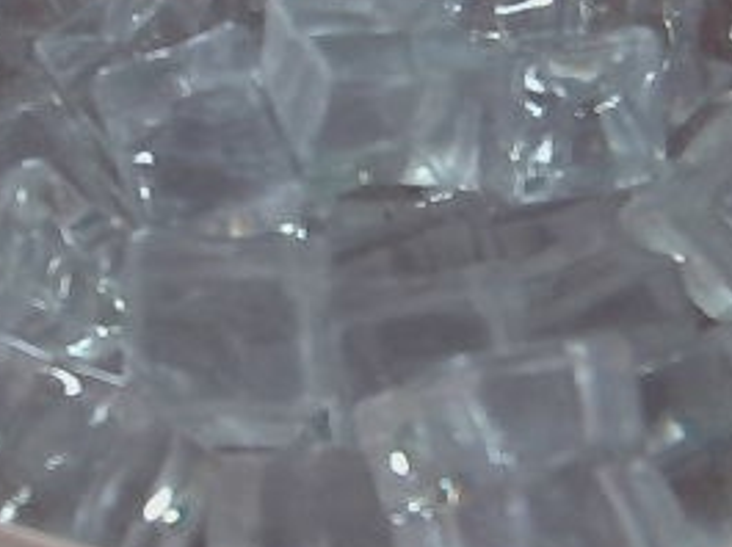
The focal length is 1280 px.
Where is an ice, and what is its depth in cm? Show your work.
Pixel: (230, 363)
Edges: (125, 338), (321, 338)
Apparent size = 321 - 125 = 196 px
Physical size ≈ 2.1 cm
Depth = focal length · physical size / apparent size = 1280 · 2.1 / 196 = 13.7 cm
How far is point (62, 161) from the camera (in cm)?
16.2
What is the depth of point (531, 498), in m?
0.12
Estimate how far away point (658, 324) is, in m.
0.14
